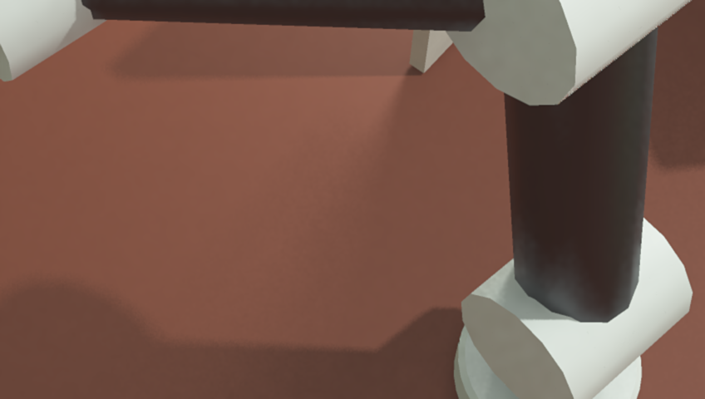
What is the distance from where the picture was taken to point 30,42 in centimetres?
54.2

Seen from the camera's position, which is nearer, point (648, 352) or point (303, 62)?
point (648, 352)

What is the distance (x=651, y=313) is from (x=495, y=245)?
0.642 ft

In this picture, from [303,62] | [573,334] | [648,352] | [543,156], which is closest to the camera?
[543,156]

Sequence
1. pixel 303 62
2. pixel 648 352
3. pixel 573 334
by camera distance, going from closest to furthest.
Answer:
pixel 573 334 → pixel 648 352 → pixel 303 62

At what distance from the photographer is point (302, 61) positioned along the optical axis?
3.109ft

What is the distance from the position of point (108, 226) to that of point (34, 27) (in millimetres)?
351

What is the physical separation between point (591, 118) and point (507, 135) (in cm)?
5.8

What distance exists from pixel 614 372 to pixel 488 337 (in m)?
0.075

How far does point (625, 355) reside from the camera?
0.694 metres

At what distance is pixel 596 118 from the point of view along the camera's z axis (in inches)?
21.66

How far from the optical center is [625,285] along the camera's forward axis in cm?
66.5

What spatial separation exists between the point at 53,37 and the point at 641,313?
1.166ft

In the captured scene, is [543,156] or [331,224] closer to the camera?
[543,156]

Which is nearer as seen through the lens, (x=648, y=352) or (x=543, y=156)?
(x=543, y=156)

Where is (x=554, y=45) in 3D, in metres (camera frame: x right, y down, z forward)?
(0.080, -0.061, 0.483)

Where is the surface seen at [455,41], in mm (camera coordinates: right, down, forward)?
(46, -70, 545)

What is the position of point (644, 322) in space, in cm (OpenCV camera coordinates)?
(16.5, 6.9, 69.4)

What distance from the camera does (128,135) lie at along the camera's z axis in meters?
0.911

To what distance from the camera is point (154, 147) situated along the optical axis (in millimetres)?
907

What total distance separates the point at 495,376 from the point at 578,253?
188 millimetres

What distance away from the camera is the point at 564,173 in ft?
1.906

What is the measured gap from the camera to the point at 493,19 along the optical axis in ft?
1.667
